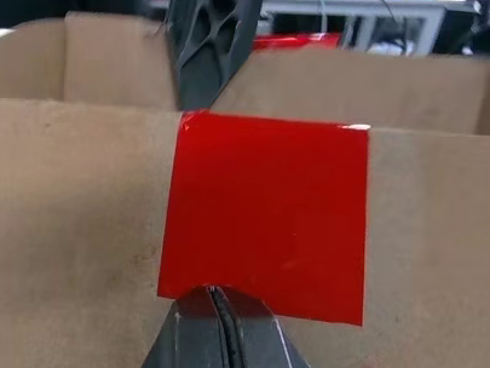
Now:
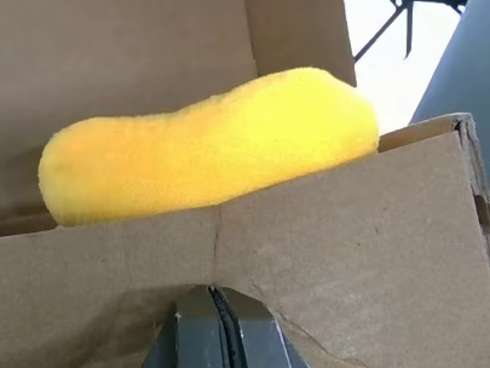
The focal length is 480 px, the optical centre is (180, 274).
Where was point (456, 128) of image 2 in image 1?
out of view
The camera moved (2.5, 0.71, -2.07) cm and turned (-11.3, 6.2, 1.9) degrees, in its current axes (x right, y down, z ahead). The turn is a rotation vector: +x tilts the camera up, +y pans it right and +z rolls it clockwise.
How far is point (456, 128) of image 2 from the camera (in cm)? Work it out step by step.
Same point in image 1: out of view, so can't triangulate
Estimated depth ≈ 12.7 cm
